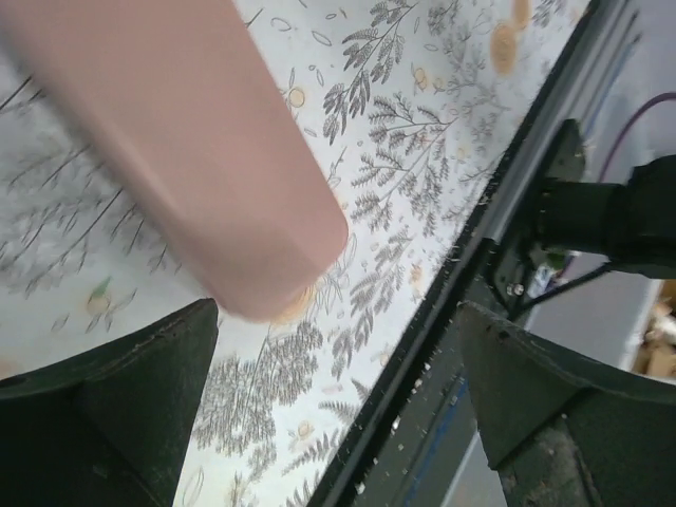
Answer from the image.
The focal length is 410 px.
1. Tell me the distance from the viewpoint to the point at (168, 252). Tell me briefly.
The point at (168, 252) is at a depth of 0.178 m.
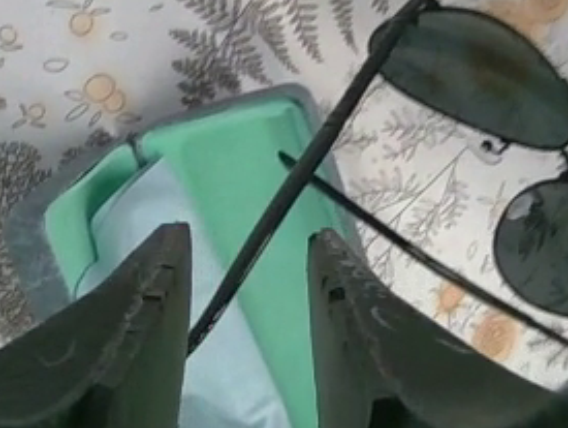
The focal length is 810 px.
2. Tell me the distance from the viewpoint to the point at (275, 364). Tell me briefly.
The point at (275, 364) is at a depth of 0.328 m.
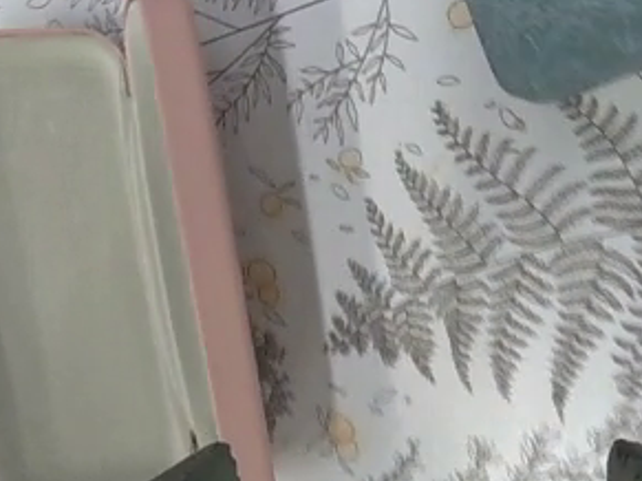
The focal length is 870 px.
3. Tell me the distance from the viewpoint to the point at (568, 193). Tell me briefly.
The point at (568, 193) is at a depth of 0.248 m.
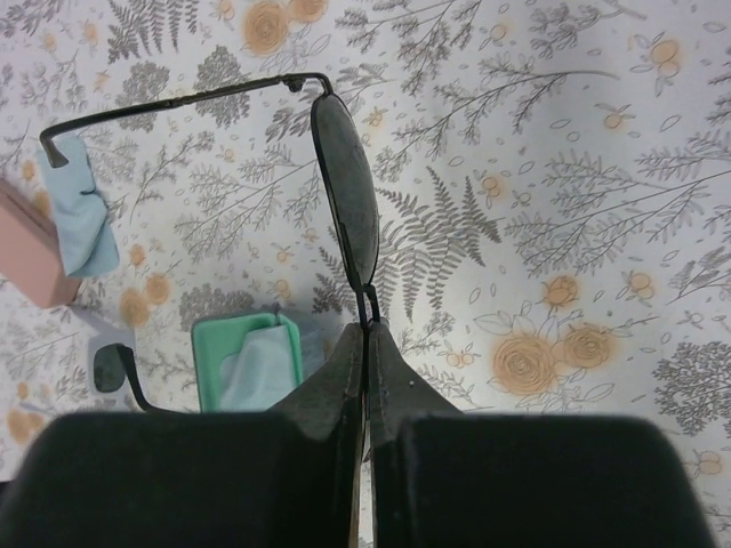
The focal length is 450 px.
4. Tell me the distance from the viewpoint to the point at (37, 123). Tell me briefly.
The point at (37, 123) is at a depth of 0.455 m.
